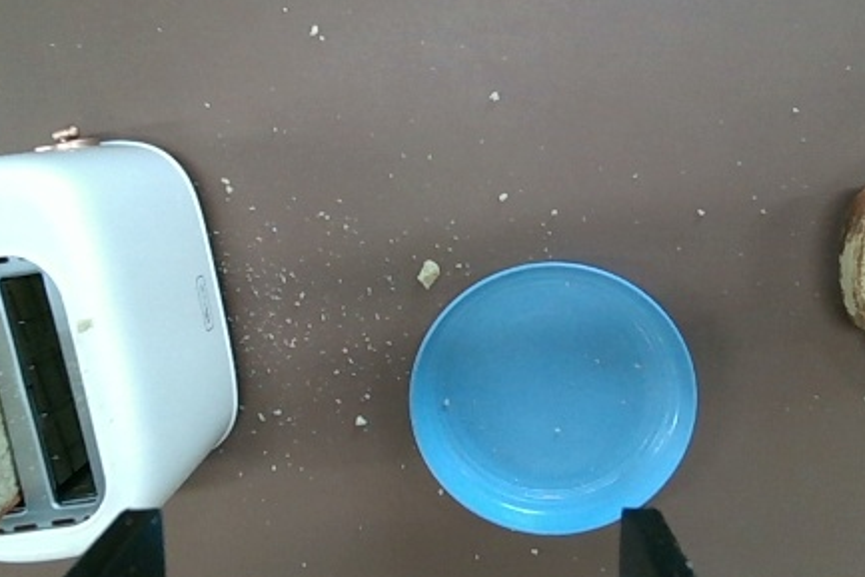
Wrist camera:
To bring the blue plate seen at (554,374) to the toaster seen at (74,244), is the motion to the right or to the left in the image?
left
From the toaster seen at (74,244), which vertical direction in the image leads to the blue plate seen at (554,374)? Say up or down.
down
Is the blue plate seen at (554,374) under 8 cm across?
No.
